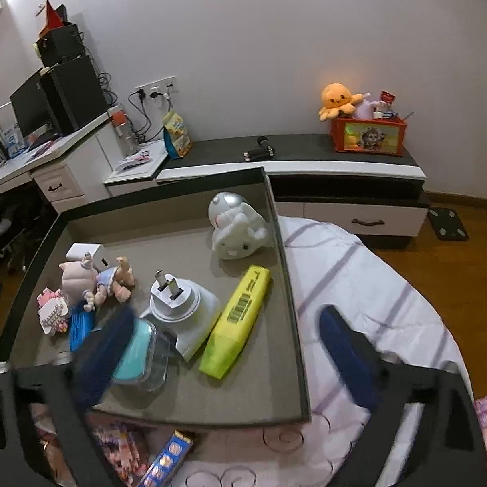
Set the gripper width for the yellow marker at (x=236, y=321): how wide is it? 2.7 cm
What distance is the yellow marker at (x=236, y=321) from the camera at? The yellow marker at (x=236, y=321) sits about 18.2 cm away.
